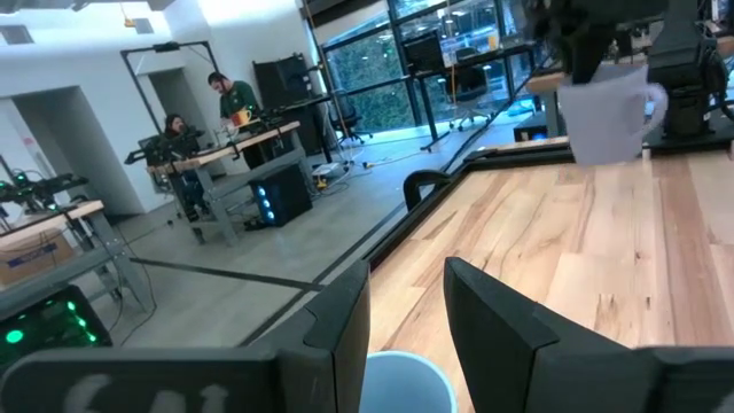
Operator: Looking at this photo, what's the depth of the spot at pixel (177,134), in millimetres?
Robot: 3402 millimetres
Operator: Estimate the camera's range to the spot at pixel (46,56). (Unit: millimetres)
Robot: 4301 millimetres
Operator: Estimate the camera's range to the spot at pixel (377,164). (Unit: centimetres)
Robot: 474.4 centimetres
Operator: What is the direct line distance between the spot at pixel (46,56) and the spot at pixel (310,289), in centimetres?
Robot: 458.3 centimetres
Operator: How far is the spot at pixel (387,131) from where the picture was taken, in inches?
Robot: 208.4 inches
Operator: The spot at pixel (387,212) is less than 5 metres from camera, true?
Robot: yes
